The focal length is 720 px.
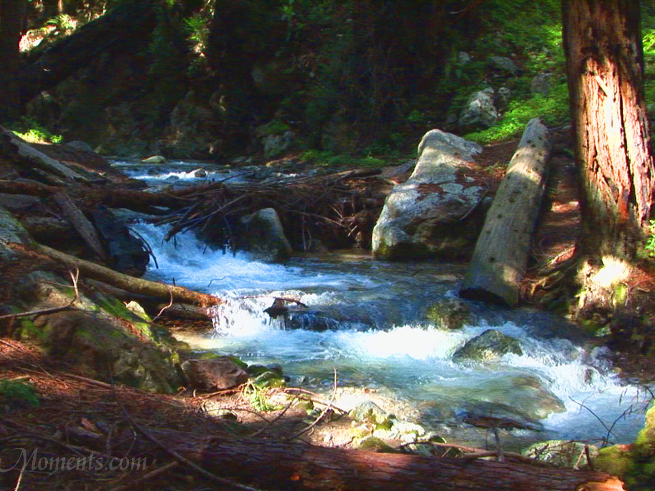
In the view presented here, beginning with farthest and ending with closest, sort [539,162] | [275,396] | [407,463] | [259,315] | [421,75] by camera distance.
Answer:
[421,75], [539,162], [259,315], [275,396], [407,463]

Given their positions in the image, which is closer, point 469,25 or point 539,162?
point 539,162

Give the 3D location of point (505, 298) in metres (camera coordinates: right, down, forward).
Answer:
(1.95, 0.58, 7.82)

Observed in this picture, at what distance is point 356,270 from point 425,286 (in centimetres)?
126

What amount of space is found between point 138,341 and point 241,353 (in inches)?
71.3

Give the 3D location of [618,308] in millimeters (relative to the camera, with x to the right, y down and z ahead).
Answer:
(2846, 620, 6989)

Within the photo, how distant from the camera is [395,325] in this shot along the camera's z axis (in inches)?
292

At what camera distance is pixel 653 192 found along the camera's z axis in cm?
732

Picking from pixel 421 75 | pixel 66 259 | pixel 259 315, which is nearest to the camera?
pixel 66 259

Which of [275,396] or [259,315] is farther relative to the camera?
[259,315]

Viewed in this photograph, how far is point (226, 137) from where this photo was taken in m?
20.7

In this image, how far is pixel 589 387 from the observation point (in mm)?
6169

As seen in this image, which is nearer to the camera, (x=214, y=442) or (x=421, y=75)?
(x=214, y=442)

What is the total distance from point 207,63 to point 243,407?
18.8 meters

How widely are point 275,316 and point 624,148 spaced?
393cm

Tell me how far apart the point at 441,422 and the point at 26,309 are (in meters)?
2.98

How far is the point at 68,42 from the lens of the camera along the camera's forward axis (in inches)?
863

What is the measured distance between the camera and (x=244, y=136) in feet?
67.3

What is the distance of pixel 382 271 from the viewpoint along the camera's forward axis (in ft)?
30.8

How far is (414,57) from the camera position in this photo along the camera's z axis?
648 inches

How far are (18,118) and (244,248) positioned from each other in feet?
35.1

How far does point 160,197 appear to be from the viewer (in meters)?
10.5

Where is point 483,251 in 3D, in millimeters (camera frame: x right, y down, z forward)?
(1832, 72, 8388)
